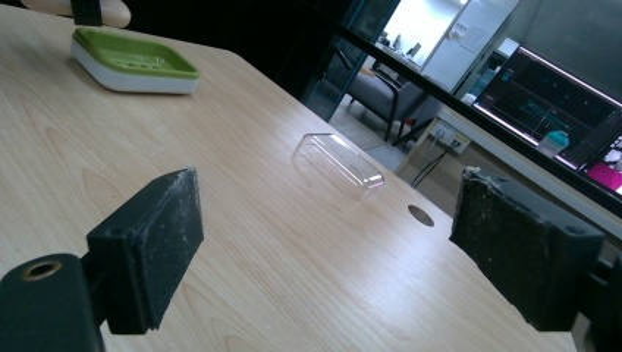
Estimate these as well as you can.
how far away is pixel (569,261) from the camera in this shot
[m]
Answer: 0.065 m
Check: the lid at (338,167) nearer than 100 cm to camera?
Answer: yes
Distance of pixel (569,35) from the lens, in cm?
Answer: 306.4 cm
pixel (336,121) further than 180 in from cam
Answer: no
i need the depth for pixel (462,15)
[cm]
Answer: 349.4 cm
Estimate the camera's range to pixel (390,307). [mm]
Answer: 301 mm
